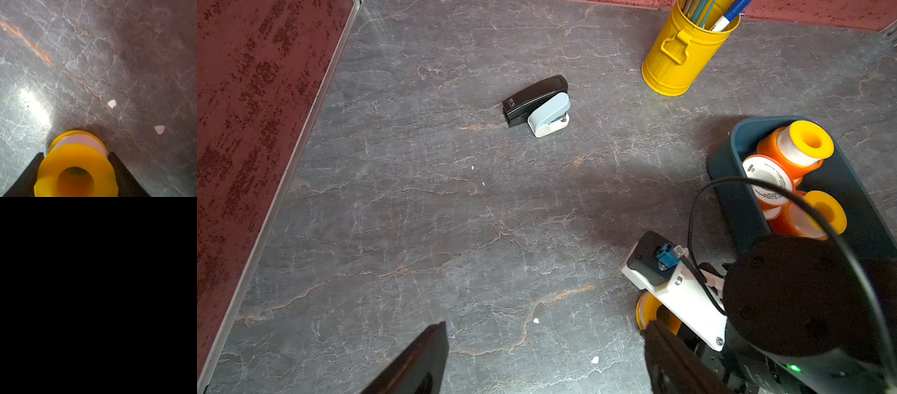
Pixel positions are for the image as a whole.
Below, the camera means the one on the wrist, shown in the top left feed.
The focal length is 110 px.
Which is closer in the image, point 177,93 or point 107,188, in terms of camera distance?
point 107,188

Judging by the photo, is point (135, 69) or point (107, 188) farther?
point (135, 69)

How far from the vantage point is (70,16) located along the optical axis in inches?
3.26

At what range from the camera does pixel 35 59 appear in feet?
0.273

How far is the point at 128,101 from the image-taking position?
0.104m

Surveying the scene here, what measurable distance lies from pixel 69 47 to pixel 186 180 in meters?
0.157

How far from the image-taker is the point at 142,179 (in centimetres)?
11.9

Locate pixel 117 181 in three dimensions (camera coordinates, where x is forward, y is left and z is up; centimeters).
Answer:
(8.1, -1.2, -5.3)

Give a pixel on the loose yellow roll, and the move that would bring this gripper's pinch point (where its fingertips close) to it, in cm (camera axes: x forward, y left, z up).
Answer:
[75,158], offset (-2.0, -0.4, 1.1)

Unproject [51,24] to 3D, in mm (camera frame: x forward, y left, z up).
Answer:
(81, 37, 55)

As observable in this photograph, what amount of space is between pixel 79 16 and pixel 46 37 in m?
0.030

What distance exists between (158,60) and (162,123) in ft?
0.165

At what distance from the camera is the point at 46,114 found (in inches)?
3.64

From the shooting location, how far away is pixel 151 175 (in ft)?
0.393

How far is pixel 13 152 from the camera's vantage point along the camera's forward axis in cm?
9.3

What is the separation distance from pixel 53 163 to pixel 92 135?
0.038m

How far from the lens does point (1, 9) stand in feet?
0.238

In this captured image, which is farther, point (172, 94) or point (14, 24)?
point (172, 94)
